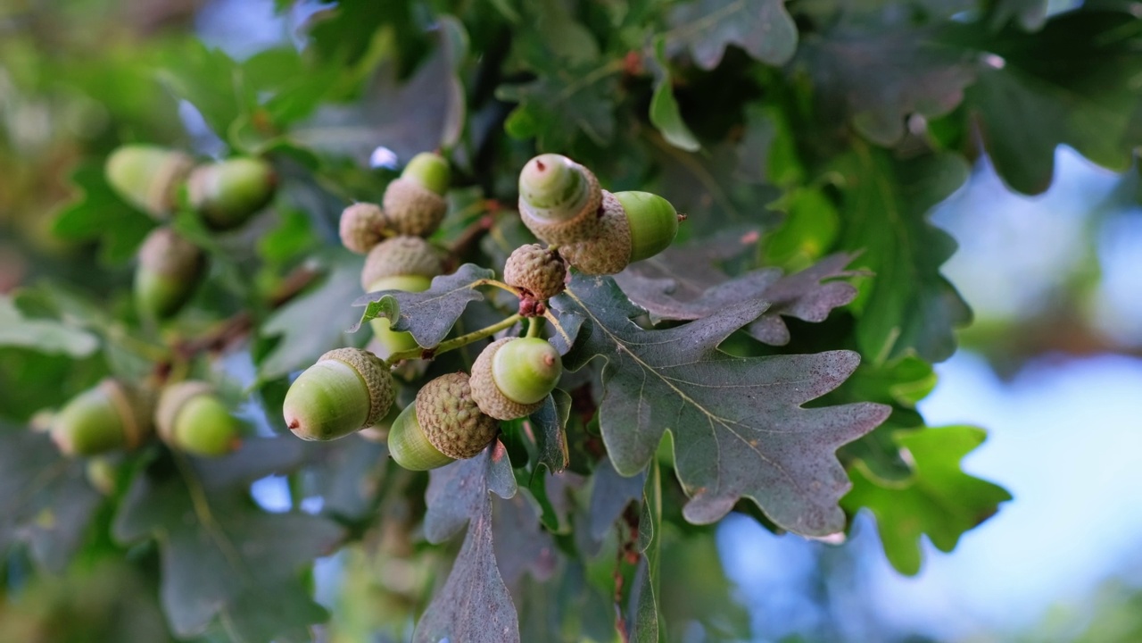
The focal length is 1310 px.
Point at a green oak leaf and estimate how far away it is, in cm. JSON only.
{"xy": [721, 411], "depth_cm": 25.3}
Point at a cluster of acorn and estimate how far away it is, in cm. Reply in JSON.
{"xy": [502, 361], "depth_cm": 23.7}
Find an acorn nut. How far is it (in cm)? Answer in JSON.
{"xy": [624, 233], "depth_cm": 24.5}
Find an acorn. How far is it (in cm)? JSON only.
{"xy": [399, 276], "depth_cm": 28.6}
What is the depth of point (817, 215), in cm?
39.5
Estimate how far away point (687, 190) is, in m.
0.35
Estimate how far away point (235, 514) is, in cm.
38.7
